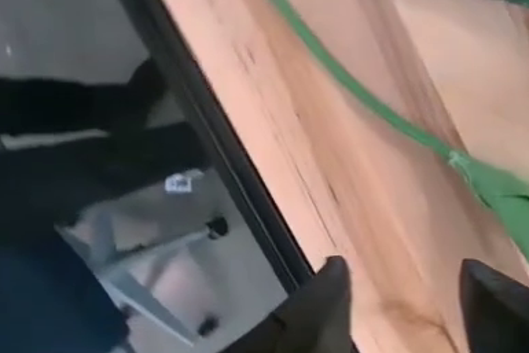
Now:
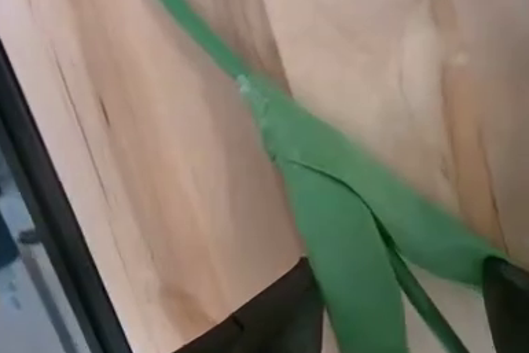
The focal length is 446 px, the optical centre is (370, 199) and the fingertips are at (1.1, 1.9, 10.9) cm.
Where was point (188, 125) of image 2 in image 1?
[400, 191]
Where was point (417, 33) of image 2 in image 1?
out of view
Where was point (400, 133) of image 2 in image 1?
out of view
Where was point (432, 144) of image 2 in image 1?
out of view
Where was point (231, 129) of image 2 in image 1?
[433, 189]
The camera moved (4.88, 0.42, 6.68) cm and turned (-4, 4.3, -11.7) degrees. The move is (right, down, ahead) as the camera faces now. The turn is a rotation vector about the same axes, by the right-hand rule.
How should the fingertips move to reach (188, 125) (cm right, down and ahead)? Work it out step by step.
Same point in image 1: (400, 191)
Lens distortion: small
Corrected for the turn = (400, 191) rotated by (4, -4.3, 11.7) degrees = (371, 163)
Parallax in x = 371 - 188 = 183 px
Pixels from centre = 371 - 370 = 1 px
Depth = (focal length * move right - pixels from centre * move ahead) / parallax = (446 * 4.88 - 1 * 6.68) / 183 = (2176.48 - 6.68) / 183 = 2169.8 / 183 = 11.9 cm
Right of the camera = (x - centre x) * depth / focal length = (188 - 370) * 11.9 / 446 = -4.9 cm
Down from the camera = (y - centre y) * depth / focal length = (125 - 199) * 11.9 / 446 = -2.0 cm
From the fingertips = (right, down, depth) - fingertips = (-4.9, -2.0, 11.9) - (1.1, 1.9, 10.9) = (-6.0, -3.9, 1.0) cm
Between the fingers? no
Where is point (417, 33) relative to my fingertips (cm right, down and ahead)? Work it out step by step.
Same point in image 1: out of view, so can't triangulate
Depth ~ 9.4 cm
Right of the camera = (x - centre x) * depth / focal length = (417 - 370) * 9.4 / 446 = 1.0 cm
Down from the camera = (y - centre y) * depth / focal length = (33 - 199) * 9.4 / 446 = -3.5 cm
From the fingertips = (right, down, depth) - fingertips = (1.0, -3.5, 9.4) - (1.1, 1.9, 10.9) = (-0.1, -5.4, -1.5) cm
Between the fingers? no
